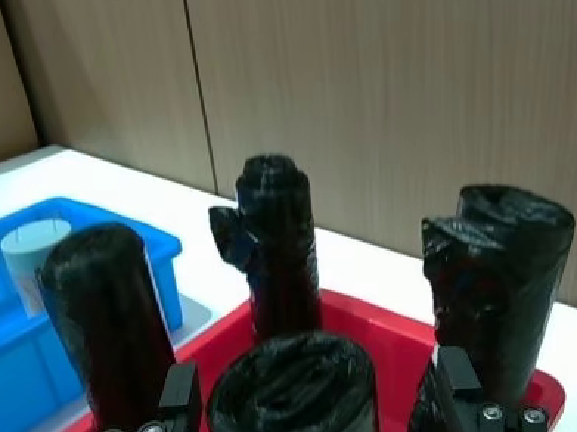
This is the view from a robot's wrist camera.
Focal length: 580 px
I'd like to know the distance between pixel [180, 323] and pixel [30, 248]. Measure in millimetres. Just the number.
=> 123
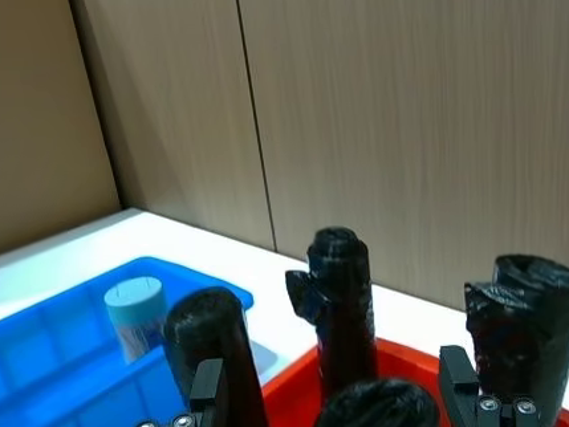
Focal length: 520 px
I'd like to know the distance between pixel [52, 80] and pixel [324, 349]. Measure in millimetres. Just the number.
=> 726
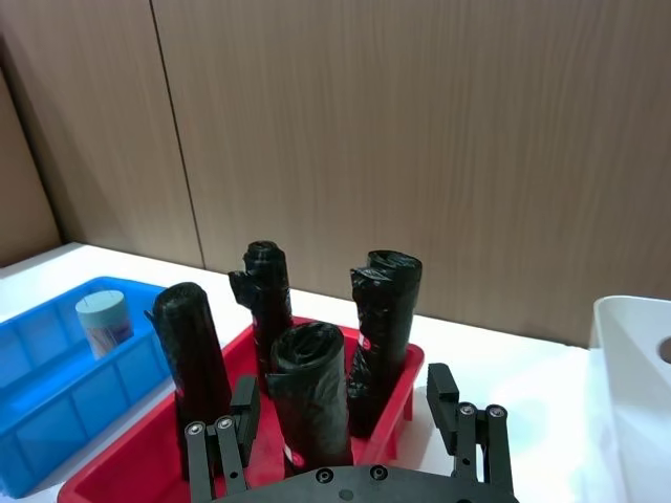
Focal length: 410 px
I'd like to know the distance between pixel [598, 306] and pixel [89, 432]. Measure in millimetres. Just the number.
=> 468
